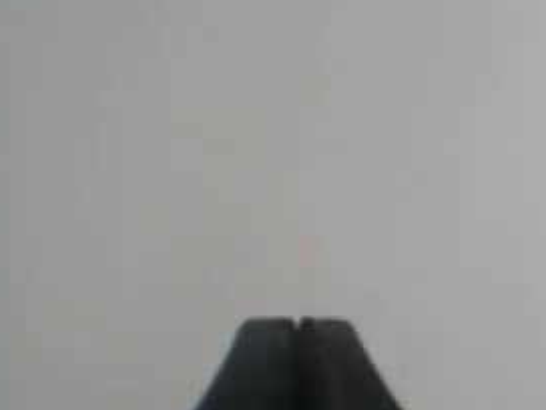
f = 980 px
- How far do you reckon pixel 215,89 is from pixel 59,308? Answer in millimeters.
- The distance is about 176 millimeters.
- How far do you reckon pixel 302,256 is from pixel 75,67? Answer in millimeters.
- The distance is about 194 millimeters.
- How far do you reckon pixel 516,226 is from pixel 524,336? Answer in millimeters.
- The distance is about 79 millimeters.
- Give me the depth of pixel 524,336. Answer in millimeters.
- Pixel 524,336 sits about 689 millimeters away.
